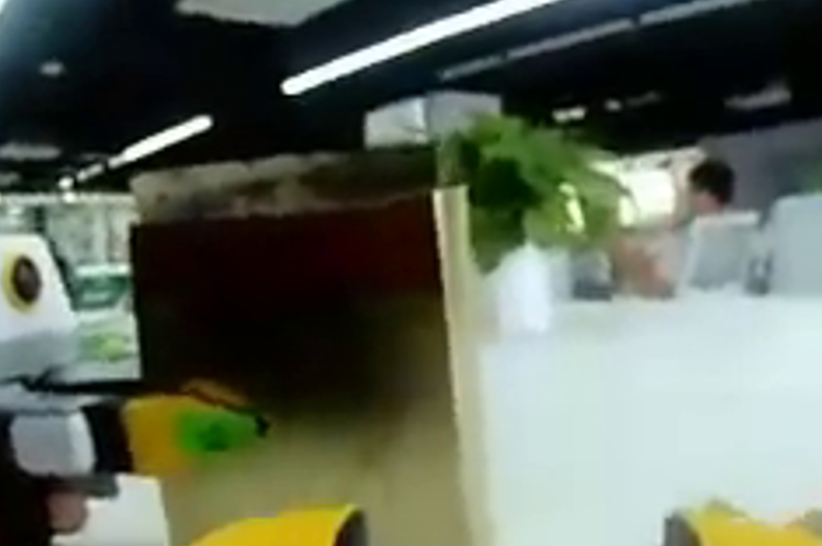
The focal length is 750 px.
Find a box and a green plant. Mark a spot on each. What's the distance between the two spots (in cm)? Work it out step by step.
Box: at (309, 285), depth ~ 24.6 cm
Green plant: at (540, 190), depth ~ 98.9 cm
Offset across the image ~ 11.8 cm
Depth offset = 98.9 - 24.6 = 74.3 cm
Straight-line distance = sqrt(offset across the image**2 + depth offset**2) = sqrt(11.8**2 + 74.3**2) = 75.2 cm
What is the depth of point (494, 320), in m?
1.050
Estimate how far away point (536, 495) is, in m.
0.375
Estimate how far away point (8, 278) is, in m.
0.271
